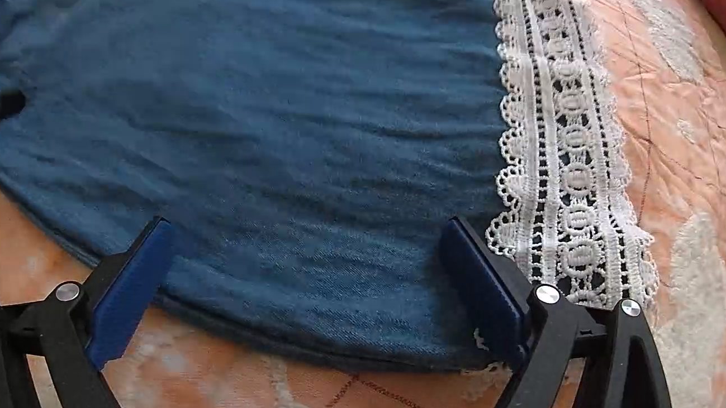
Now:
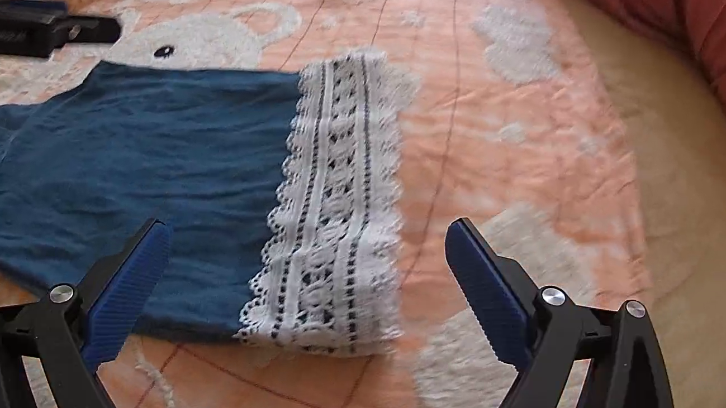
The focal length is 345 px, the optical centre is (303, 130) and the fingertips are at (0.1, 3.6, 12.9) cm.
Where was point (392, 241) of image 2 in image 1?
[649, 239]
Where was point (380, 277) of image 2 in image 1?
[651, 288]
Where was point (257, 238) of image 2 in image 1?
[479, 211]
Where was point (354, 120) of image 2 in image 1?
[579, 69]
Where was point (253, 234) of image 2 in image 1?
[472, 205]
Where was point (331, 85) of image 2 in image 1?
[535, 17]
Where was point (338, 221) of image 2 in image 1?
[582, 201]
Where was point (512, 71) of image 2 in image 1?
[673, 62]
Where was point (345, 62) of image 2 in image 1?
out of view
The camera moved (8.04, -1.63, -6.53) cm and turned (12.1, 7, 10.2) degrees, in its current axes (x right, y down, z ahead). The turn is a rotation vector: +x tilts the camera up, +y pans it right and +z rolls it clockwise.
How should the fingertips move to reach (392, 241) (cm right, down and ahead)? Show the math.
Match in image 1: (649, 239)
Lens distortion: too large to triangulate
Depth ≈ 13.9 cm
Right of the camera ≈ 3.8 cm
Down from the camera ≈ 4.8 cm
From the fingertips = (right, down, depth) - fingertips = (3.8, 4.8, 13.9) - (0.1, 3.6, 12.9) = (3.7, 1.2, 1.0) cm
Would the fingertips close on that exact spot? maybe
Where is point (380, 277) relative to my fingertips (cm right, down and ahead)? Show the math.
Match in image 1: (651, 288)
Lens distortion: too large to triangulate
Depth ≈ 12.4 cm
Right of the camera ≈ 3.0 cm
Down from the camera ≈ 5.8 cm
From the fingertips = (right, down, depth) - fingertips = (3.0, 5.8, 12.4) - (0.1, 3.6, 12.9) = (2.9, 2.2, -0.5) cm
Would the fingertips close on that exact spot? no
